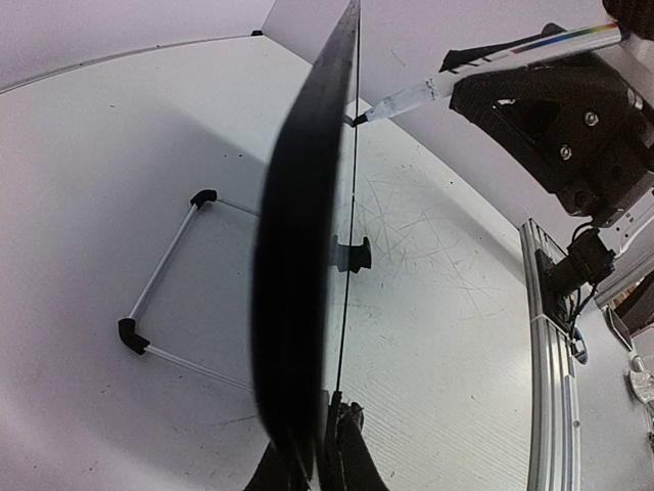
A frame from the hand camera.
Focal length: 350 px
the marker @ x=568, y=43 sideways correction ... Right by 105 millimeters.
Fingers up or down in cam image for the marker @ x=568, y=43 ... Up.
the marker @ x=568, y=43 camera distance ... 104 millimeters.
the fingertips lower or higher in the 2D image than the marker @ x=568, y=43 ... Lower.
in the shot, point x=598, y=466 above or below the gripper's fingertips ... Below.
